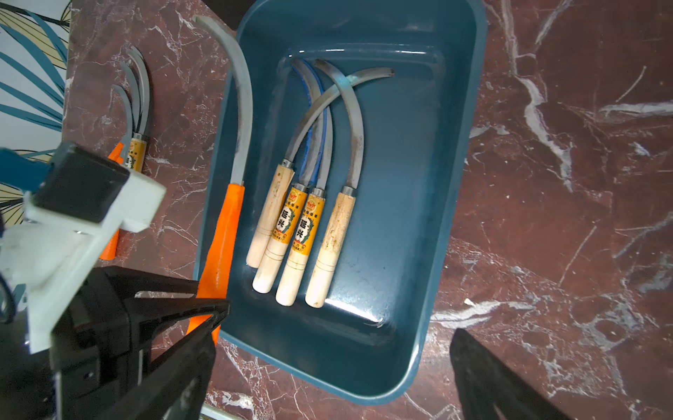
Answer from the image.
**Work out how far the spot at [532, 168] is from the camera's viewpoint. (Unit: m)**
0.235 meters

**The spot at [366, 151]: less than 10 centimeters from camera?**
no

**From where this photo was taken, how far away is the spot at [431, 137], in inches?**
10.2 inches

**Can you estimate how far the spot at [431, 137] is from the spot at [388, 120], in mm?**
52 millimeters

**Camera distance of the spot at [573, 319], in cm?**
22.1 centimeters

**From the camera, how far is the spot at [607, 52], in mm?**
220 millimeters

